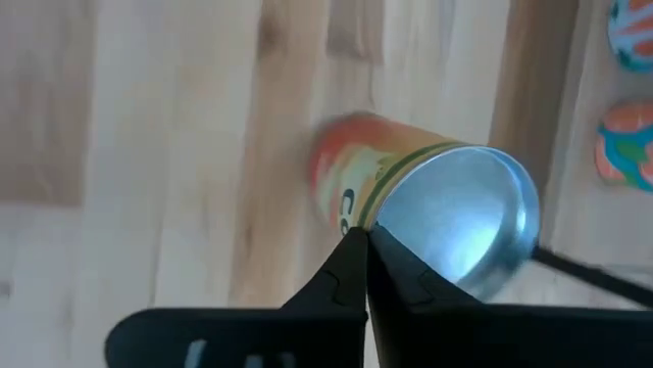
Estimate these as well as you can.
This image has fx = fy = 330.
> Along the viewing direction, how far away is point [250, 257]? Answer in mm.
roughly 213 mm
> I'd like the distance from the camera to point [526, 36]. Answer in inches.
roughly 9.5 in
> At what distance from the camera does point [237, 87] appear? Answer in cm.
roughly 20.1 cm
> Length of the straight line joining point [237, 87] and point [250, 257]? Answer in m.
roughly 0.106 m
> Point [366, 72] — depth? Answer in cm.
roughly 21.7 cm
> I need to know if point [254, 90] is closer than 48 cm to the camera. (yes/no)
yes
